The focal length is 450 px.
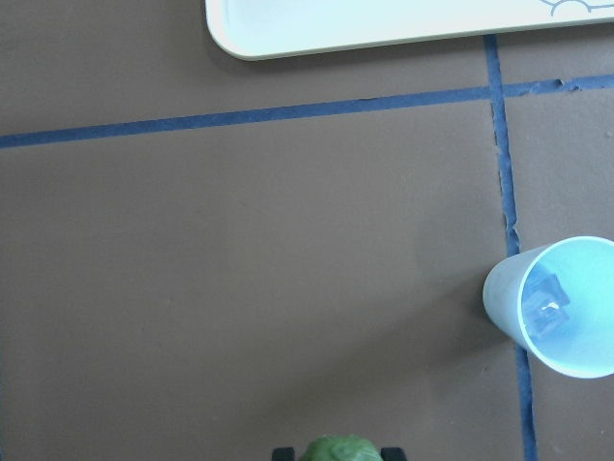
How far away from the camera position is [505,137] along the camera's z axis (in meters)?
0.339

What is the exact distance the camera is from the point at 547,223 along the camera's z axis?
0.334m

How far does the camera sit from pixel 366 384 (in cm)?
33.0

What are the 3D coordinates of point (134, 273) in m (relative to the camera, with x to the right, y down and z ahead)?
(-0.131, 0.033, 0.342)

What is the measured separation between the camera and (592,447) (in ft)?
1.056

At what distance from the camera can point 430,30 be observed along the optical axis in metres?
0.342

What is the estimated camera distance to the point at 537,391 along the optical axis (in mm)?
326

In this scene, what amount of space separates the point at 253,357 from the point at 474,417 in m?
0.167

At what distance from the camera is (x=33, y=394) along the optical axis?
1.109ft

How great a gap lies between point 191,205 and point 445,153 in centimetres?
19.6

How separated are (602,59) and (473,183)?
0.137 m

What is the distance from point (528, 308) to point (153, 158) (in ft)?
0.979

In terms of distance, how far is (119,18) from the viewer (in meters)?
0.355

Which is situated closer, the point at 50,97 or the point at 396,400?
the point at 396,400

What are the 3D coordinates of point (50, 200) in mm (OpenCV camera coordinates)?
(-198, -23, 347)

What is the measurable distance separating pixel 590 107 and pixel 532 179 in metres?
0.071

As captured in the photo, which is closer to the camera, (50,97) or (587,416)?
(587,416)

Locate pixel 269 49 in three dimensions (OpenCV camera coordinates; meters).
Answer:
(-0.029, -0.138, 0.345)

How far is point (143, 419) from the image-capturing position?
1.096 feet

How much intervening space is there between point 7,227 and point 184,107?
0.542 ft
